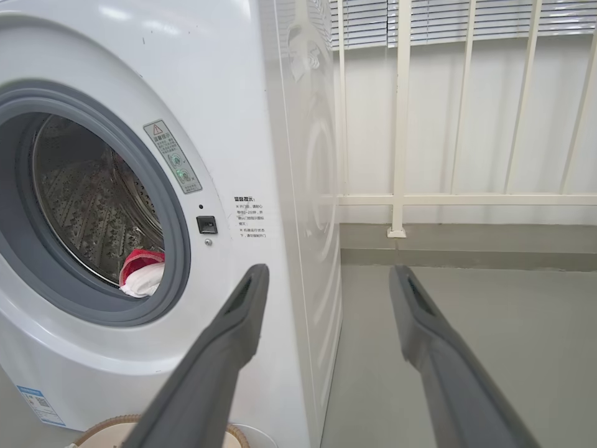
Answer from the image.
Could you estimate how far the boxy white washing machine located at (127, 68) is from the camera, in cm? roughly 30 cm
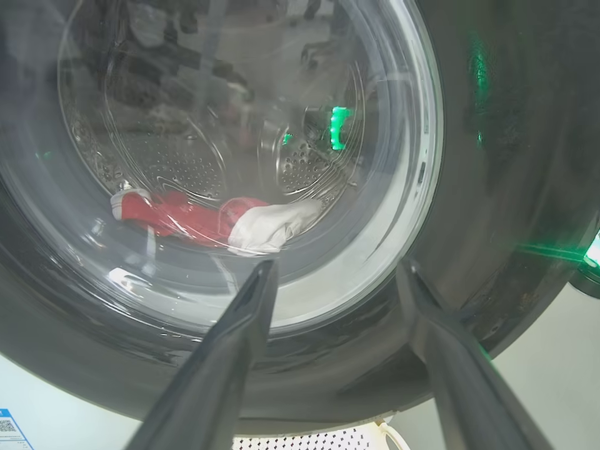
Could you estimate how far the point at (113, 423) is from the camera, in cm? roughly 37 cm
